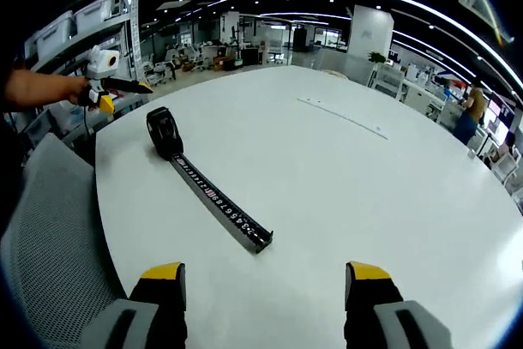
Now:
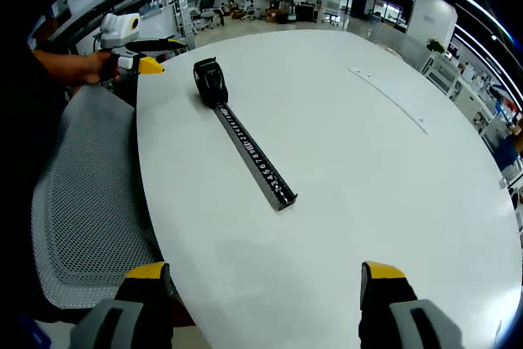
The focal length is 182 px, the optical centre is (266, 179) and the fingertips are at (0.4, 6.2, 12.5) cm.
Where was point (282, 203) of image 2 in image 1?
[259, 245]
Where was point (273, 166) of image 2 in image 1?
[240, 209]
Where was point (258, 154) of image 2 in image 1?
[222, 200]
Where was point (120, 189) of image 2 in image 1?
[85, 254]
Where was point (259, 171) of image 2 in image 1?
[226, 217]
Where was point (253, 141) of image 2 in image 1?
[214, 186]
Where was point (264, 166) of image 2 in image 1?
[231, 211]
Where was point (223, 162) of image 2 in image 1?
[186, 213]
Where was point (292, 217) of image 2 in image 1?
[272, 257]
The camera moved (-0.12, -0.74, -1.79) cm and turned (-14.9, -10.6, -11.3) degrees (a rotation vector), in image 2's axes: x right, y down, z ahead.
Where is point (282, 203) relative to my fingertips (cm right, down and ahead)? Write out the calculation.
In image 1: (259, 245)
Lens distortion: small
Corrected for the turn = (259, 245) rotated by (14.9, 10.6, 11.3) degrees = (285, 196)
Parallax in y = 196 - 203 = -7 px, too small to triangulate
Depth ≈ 21.1 cm
Right of the camera = (x - centre x) × depth / focal length = (282 - 266) × 21.1 / 182 = 1.9 cm
Down from the camera = (y - centre y) × depth / focal length = (203 - 179) × 21.1 / 182 = 2.8 cm
From the fingertips = (right, down, depth) - fingertips = (1.9, 2.8, 21.1) - (0.4, 6.2, 12.5) = (1.5, -3.4, 8.6) cm
Between the fingers? no
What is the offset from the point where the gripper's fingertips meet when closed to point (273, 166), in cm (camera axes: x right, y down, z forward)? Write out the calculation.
In image 1: (240, 209)
Lens distortion: small
Corrected for the turn = (240, 209) rotated by (14.9, 10.6, 11.3) degrees = (273, 159)
Parallax in y = 159 - 166 = -7 px, too small to triangulate
Depth ≈ 23.7 cm
Right of the camera = (x - centre x) × depth / focal length = (273 - 266) × 23.7 / 182 = 0.9 cm
Down from the camera = (y - centre y) × depth / focal length = (166 - 179) × 23.7 / 182 = -1.7 cm
From the fingertips = (right, down, depth) - fingertips = (0.9, -1.7, 23.7) - (0.4, 6.2, 12.5) = (0.5, -7.9, 11.2) cm
Between the fingers? no
